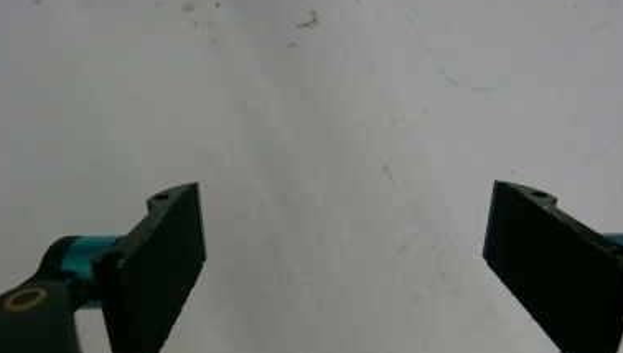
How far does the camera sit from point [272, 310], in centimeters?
It's roughly 17.6 centimeters from the lens.

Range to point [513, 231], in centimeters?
Somewhere near 9.0 centimeters.

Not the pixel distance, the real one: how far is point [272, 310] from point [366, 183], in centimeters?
The distance is about 8.2 centimeters.

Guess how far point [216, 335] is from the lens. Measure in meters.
Depth: 0.168 meters.

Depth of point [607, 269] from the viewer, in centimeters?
Looks like 6.4 centimeters.

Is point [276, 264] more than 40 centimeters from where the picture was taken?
no

